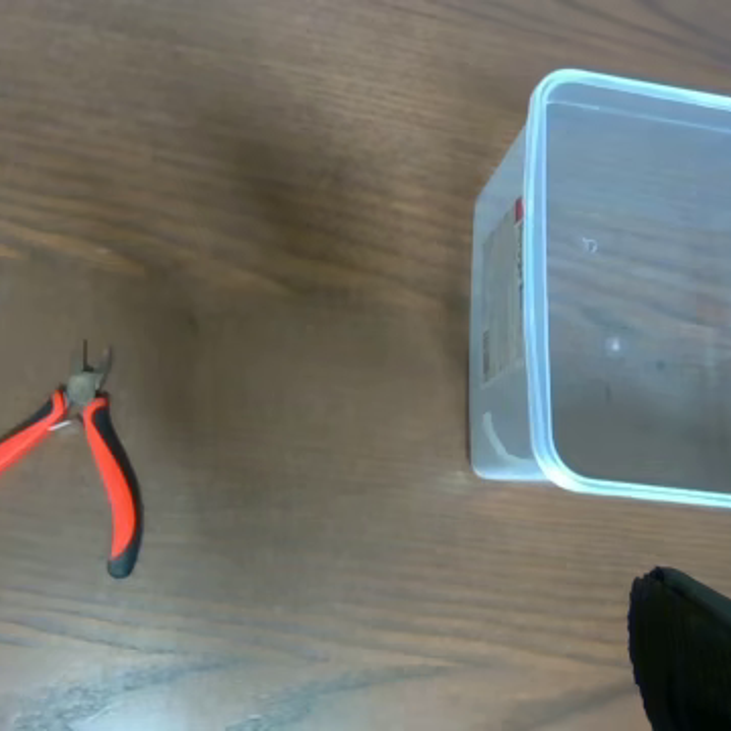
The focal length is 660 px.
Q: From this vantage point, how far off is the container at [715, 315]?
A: around 38.1 centimeters
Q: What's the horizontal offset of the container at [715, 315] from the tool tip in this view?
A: right by 23.5 centimeters
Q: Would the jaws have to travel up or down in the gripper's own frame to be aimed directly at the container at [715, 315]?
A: down
